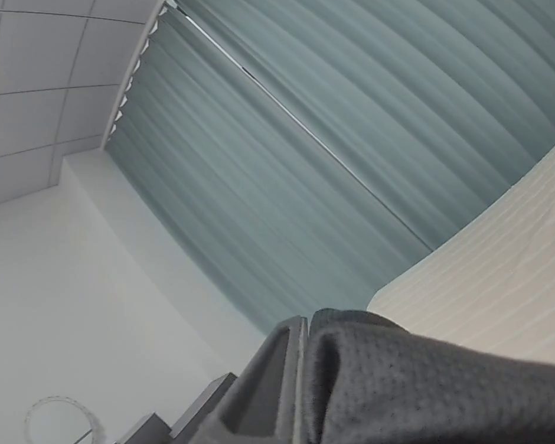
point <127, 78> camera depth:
7.7ft
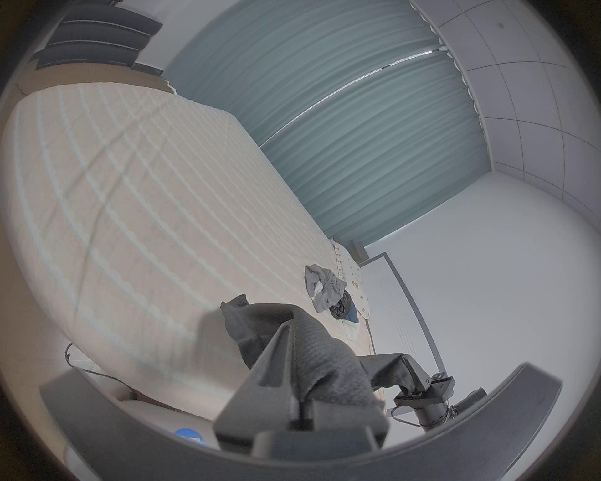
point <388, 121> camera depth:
4.2ft
